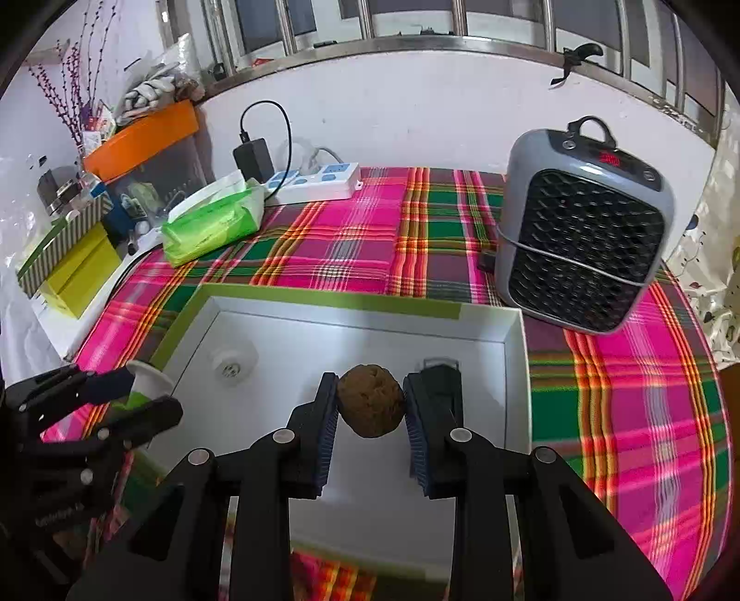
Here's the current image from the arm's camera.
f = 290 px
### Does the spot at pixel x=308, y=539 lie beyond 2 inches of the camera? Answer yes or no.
yes

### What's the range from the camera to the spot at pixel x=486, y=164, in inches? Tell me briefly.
Looks like 15.1 inches.

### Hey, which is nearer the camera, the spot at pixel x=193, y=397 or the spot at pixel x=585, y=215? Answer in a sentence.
The spot at pixel x=585, y=215 is closest.

